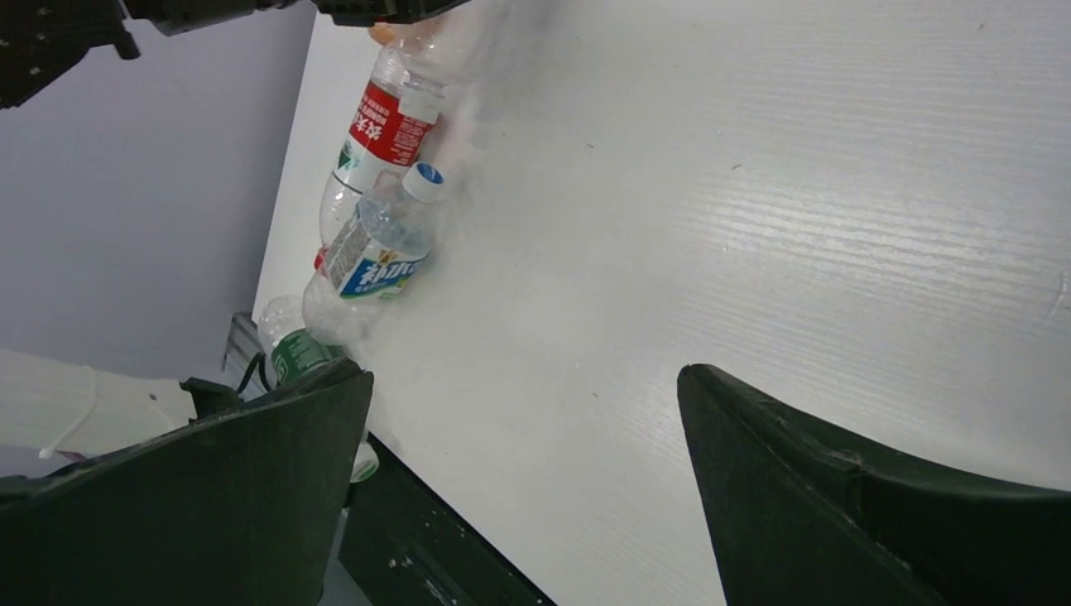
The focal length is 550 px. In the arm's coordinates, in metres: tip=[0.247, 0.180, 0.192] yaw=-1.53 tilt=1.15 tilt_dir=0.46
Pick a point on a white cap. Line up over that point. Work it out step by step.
White cap: pixel (422, 182)
Going straight down, the gripper lands at: (766, 366)
Error right in the picture ≈ -0.246 m
Error up in the picture ≈ 0.144 m
Picture right, in the arm's axes = (cos(yaw), sin(yaw)) = (cos(-1.53), sin(-1.53)) = (0.041, -0.999)
Picture up, in the arm's axes = (-sin(yaw), cos(yaw)) = (0.999, 0.041)
Move = error right * picture right + error up * picture up = -0.246 * (0.041, -0.999) + 0.144 * (0.999, 0.041) = (0.134, 0.252) m
Target = tip + move = (0.247, 0.180) + (0.134, 0.252) = (0.381, 0.432) m
Distance to move = sqrt(0.134^2 + 0.252^2) = 0.285 m
Lined up before the move (within 0.02 m)? 0.285 >= 0.02, so no
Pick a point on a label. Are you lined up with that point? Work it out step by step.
Label: pixel (392, 123)
Going straight down, the gripper lands at: (766, 366)
Error right in the picture ≈ -0.284 m
Error up in the picture ≈ 0.204 m
Picture right, in the arm's axes = (cos(yaw), sin(yaw)) = (cos(-1.53), sin(-1.53)) = (0.041, -0.999)
Picture up, in the arm's axes = (-sin(yaw), cos(yaw)) = (0.999, 0.041)
Move = error right * picture right + error up * picture up = -0.284 * (0.041, -0.999) + 0.204 * (0.999, 0.041) = (0.192, 0.292) m
Target = tip + move = (0.247, 0.180) + (0.192, 0.292) = (0.439, 0.472) m
Distance to move = sqrt(0.192^2 + 0.292^2) = 0.349 m
Lined up (within 0.02 m)? 0.349 >= 0.02, so no
